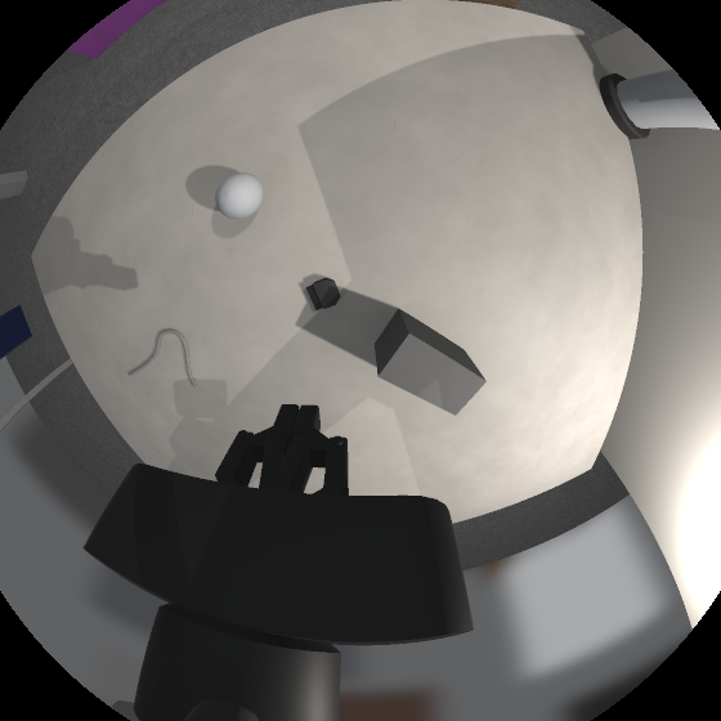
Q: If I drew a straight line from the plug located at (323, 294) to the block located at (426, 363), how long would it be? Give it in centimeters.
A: ~10.4 cm
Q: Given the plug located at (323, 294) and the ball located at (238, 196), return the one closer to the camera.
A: The ball, I think.
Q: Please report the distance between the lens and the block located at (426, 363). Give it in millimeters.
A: It's 198 mm away.
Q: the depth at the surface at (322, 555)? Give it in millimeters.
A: I'd say 49 mm.
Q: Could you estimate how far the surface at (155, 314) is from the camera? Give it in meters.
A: 0.235 m.
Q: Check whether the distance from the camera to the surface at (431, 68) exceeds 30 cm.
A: No
